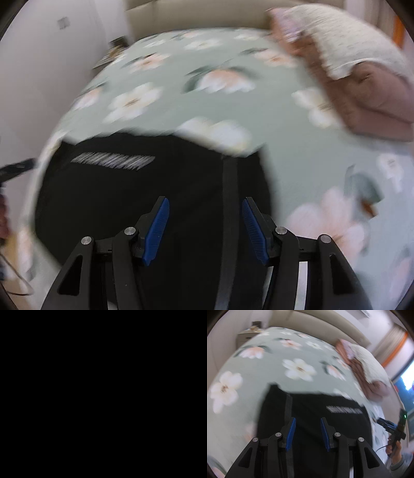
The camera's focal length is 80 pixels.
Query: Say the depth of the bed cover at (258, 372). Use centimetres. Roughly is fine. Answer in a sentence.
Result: That's 29 cm.
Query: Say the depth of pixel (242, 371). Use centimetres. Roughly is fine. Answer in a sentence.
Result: That's 25 cm.
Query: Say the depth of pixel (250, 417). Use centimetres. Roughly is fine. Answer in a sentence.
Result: That's 20 cm.
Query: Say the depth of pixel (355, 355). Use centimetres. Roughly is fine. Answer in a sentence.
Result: That's 82 cm.
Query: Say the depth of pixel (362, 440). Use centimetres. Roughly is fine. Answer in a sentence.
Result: That's 6 cm.
